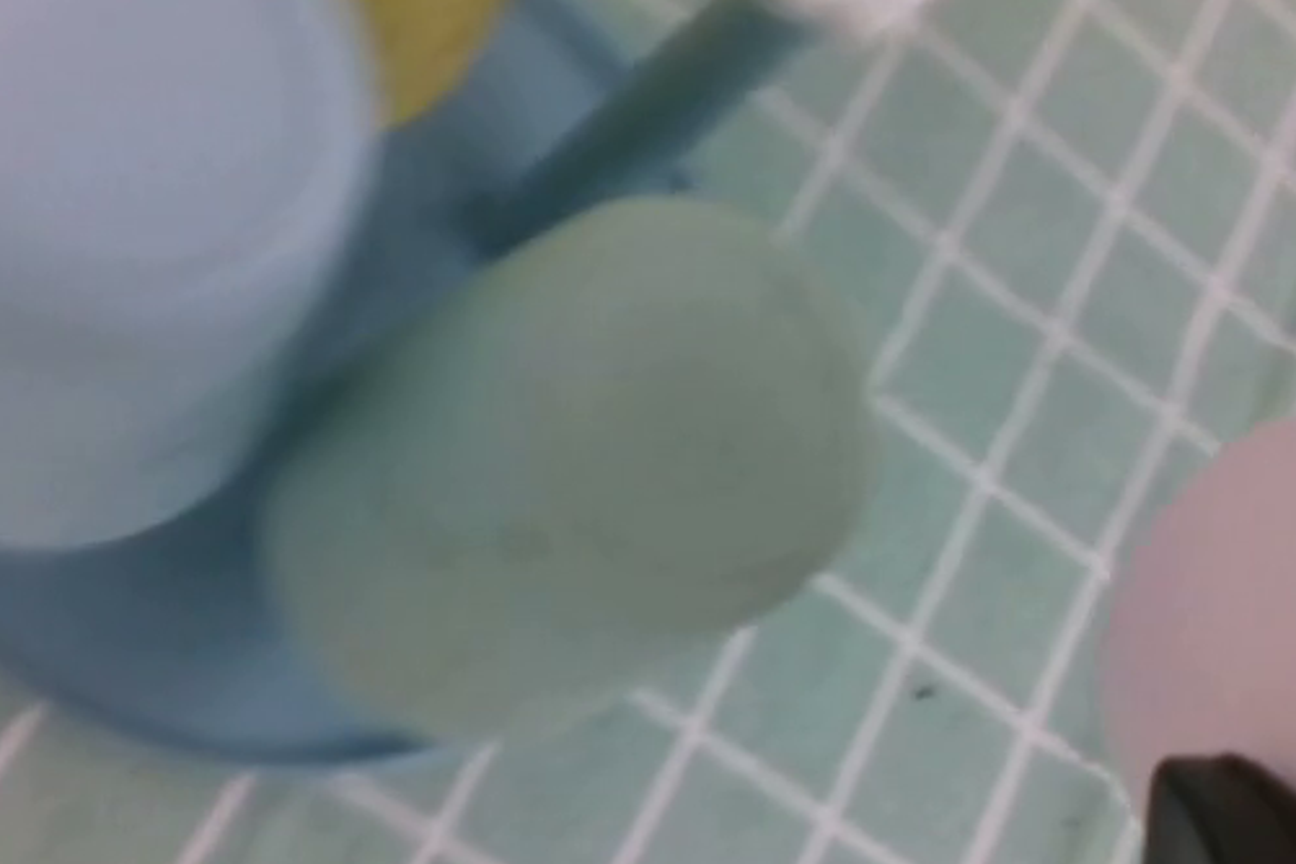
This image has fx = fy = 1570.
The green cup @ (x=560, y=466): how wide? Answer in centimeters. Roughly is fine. I'd put it at 6 cm.
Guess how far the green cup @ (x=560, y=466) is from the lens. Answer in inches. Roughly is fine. 8 in or so.
